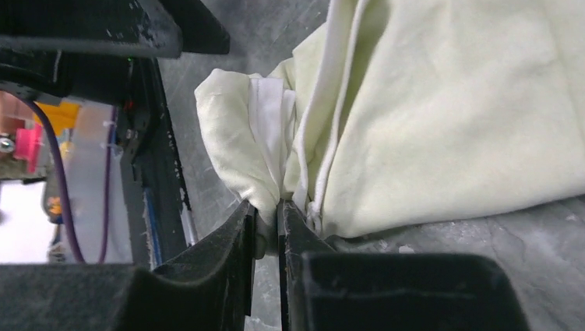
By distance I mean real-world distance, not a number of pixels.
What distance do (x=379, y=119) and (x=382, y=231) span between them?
1.62 inches

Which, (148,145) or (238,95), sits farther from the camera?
(148,145)

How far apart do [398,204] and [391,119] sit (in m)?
0.03

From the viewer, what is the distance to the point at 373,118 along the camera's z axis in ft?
0.39

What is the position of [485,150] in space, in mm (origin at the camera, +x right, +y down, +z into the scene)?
(51, -4, 91)

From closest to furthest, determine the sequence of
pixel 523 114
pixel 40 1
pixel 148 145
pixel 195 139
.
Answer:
pixel 523 114, pixel 40 1, pixel 195 139, pixel 148 145

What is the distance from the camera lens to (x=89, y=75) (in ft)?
1.09

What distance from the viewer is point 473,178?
0.305 ft

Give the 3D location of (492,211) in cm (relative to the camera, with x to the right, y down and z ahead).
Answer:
(5.4, 1.3, 9.3)

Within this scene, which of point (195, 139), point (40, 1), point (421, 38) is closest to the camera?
point (421, 38)

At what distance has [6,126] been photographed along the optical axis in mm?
1231

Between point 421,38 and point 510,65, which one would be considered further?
point 421,38

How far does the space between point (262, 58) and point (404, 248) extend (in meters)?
0.14

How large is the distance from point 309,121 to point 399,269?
0.10 metres

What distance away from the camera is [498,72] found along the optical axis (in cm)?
8.9

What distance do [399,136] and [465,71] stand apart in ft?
0.09

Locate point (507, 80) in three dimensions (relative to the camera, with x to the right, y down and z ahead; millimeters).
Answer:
(55, -22, 87)

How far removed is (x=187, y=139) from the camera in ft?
0.88

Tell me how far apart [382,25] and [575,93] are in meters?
0.06

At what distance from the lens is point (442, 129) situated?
0.10 metres

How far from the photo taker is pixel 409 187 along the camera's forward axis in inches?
4.23

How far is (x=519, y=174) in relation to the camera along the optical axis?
0.09 metres

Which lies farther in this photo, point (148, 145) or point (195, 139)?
point (148, 145)
